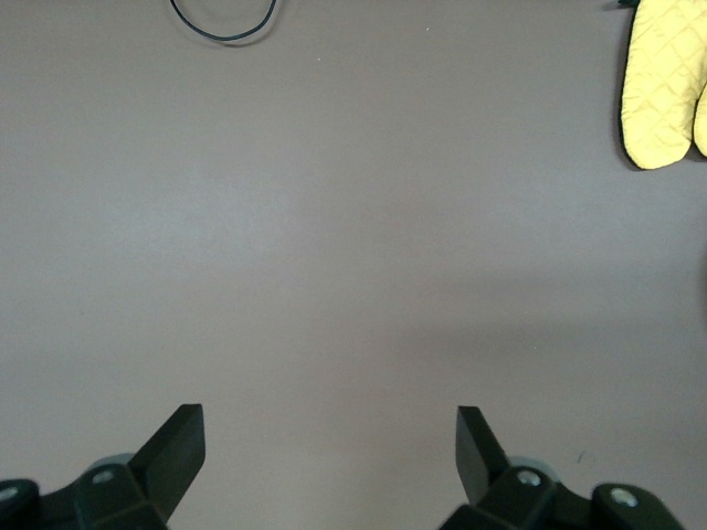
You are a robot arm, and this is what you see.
Query: How far from the camera would you say the surface at (509, 423) is?
[a] 25.1 cm
[b] 39.4 cm
[c] 61.9 cm
Result: c
Query: 30 cm — is the surface at (38, 501) closer than that to the camera?
[a] Yes
[b] No
Result: a
Query: Please report the distance between the lens and the surface at (322, 458).
[a] 93.2 cm
[b] 140.3 cm
[c] 62.0 cm
Result: c
